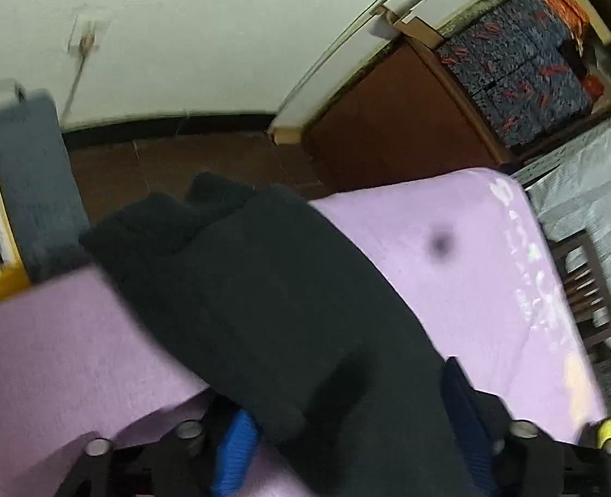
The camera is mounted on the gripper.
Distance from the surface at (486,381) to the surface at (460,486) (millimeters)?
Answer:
117
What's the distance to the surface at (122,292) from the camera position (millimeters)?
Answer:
115
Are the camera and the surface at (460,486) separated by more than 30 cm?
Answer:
no
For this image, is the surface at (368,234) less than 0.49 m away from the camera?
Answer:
yes
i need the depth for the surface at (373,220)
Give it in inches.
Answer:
8.9
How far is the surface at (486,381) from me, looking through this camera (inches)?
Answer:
9.0
